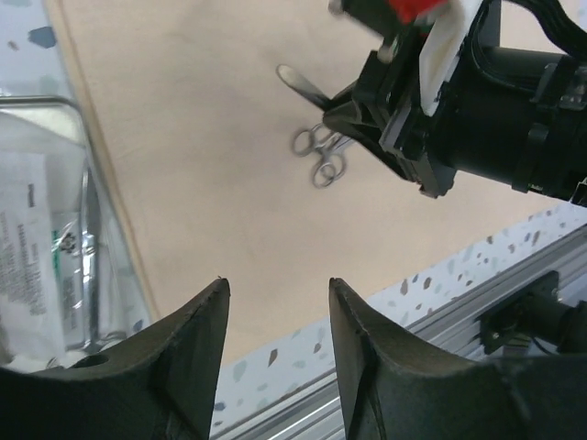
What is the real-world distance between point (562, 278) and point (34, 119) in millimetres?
764

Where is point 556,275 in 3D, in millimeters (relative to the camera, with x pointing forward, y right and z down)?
(591, 429, 88)

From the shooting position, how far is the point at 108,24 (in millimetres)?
220

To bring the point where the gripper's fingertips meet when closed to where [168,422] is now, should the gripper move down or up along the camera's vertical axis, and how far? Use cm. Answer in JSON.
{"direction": "down", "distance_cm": 1.7}

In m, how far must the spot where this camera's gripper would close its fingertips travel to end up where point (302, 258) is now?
0.185

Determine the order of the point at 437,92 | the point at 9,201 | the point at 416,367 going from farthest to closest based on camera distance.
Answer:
1. the point at 9,201
2. the point at 437,92
3. the point at 416,367

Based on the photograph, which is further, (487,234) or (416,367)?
(487,234)

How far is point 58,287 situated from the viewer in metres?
0.215

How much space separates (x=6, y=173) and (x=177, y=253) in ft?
0.375

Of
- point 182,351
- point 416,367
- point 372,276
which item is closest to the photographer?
point 416,367

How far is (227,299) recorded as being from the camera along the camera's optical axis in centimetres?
14.2

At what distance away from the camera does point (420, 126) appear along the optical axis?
0.139 meters

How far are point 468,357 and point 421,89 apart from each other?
1.638ft

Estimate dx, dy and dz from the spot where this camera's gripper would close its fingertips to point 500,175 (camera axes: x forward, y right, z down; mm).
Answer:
(8, 97, -45)

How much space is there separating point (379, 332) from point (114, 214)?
218mm

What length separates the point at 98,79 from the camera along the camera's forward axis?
0.223 m

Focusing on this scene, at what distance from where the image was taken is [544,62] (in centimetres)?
13.7

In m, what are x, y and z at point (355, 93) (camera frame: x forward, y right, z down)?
(0.148, 0.023, -0.054)

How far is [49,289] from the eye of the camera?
212mm

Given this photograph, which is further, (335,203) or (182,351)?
(335,203)

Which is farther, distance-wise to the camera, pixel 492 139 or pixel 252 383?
pixel 252 383

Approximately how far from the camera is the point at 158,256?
0.265 meters

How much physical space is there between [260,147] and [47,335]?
0.193 meters

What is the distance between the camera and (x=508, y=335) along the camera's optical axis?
0.534 metres

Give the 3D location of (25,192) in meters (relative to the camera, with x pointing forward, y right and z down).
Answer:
(0.200, -0.155, -0.017)

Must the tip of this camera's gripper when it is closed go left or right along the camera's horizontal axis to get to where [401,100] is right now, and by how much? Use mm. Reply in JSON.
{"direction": "right", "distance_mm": 49}

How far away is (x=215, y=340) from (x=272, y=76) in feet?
0.741
